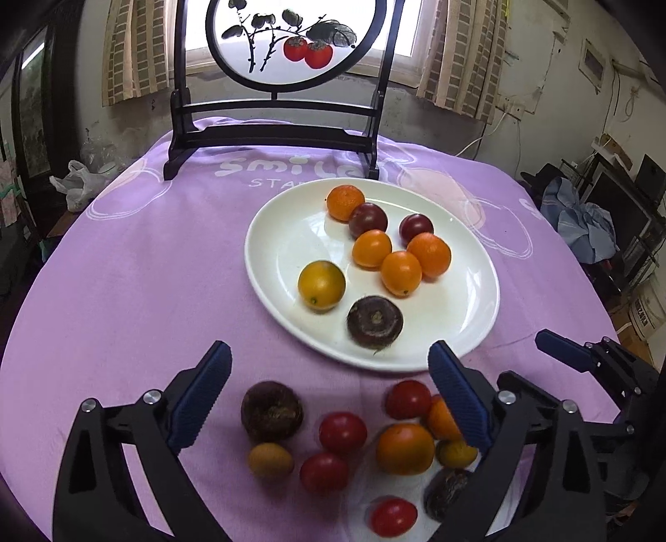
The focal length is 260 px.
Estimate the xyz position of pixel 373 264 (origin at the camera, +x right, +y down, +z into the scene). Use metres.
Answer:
(0.041, -0.009, 0.239)

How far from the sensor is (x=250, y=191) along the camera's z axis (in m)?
0.32

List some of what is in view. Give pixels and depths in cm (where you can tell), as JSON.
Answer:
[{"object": "dark brown round fruit", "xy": [375, 321], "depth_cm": 18.6}, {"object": "orange tangerine", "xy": [430, 254], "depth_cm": 22.3}, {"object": "white plate", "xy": [287, 234], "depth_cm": 26.7}, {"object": "plastic bag", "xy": [77, 184]}, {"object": "round painted screen", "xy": [275, 138], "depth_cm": 38.9}]

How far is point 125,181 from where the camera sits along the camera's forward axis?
1.012 ft

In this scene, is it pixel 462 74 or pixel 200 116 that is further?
pixel 200 116

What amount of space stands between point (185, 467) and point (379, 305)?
0.19 metres

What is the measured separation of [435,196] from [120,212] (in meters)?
0.48

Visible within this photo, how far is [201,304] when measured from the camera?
0.664 ft

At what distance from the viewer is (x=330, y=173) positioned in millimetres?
377

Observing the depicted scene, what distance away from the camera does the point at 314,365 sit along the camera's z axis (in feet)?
0.60

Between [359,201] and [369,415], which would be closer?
[369,415]

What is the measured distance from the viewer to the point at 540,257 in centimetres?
31.9

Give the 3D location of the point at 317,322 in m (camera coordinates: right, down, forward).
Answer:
(-0.009, 0.038, 0.202)

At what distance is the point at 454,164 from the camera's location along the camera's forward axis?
0.48 m

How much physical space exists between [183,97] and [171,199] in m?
0.20

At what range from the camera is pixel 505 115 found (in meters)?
0.81

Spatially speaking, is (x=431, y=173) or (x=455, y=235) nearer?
(x=455, y=235)

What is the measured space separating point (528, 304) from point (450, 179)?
0.28 m
